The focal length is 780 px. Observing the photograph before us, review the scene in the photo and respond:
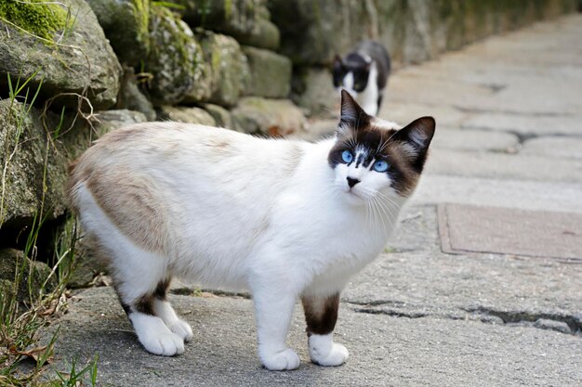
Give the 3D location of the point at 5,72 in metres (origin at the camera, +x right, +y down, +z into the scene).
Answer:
(-1.01, -0.43, 2.77)

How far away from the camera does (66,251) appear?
9.20ft

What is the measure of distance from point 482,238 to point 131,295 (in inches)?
81.1

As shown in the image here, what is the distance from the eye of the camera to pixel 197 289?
3.42 metres

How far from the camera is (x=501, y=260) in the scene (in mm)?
3809

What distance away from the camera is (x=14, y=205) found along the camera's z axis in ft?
8.75

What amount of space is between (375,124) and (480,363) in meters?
0.93

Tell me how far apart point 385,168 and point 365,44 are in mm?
5051

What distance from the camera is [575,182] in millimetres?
5379

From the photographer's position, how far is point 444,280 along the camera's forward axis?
3527mm

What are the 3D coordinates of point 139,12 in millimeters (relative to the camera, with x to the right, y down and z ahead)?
(-725, -871, 3752)

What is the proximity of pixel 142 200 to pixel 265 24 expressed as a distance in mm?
3718

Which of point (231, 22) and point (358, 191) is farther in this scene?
point (231, 22)

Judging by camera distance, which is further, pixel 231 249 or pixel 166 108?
pixel 166 108

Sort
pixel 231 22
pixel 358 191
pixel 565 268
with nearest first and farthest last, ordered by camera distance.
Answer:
pixel 358 191 < pixel 565 268 < pixel 231 22

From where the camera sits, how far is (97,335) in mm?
2791

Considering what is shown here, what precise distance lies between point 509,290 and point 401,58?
6.41 meters

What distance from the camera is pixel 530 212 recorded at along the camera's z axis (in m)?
4.55

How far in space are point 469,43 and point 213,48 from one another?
7.62m

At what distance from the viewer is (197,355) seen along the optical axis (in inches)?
107

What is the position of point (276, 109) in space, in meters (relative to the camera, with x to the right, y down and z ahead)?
(-0.11, -0.64, 5.95)

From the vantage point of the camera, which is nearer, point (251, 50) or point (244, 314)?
point (244, 314)

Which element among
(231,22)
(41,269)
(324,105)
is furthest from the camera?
(324,105)
